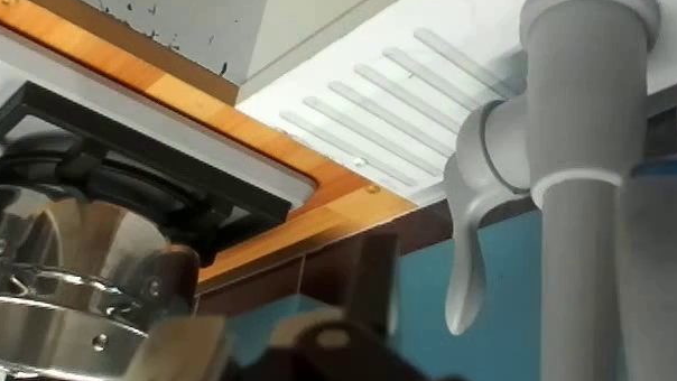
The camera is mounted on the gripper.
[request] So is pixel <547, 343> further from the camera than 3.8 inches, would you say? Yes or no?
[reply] yes
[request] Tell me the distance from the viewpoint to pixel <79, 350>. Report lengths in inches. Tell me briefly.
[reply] The image puts pixel <79, 350> at a depth of 18.0 inches.
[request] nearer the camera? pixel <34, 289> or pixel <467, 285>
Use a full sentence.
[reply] Checking pixel <34, 289> against pixel <467, 285>, the one with less depth is pixel <467, 285>.
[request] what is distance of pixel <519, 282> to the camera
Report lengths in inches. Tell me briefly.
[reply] The camera is separated from pixel <519, 282> by 11.9 inches.
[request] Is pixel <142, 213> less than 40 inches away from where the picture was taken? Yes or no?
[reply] yes
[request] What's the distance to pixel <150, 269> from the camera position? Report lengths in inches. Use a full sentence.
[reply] In this image, the depth of pixel <150, 269> is roughly 15.7 inches.
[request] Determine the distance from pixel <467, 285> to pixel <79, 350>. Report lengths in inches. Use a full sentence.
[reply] The segment joining pixel <467, 285> and pixel <79, 350> has a length of 9.7 inches.
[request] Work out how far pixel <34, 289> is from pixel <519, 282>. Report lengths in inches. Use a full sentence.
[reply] The direct distance between pixel <34, 289> and pixel <519, 282> works out to 8.0 inches.
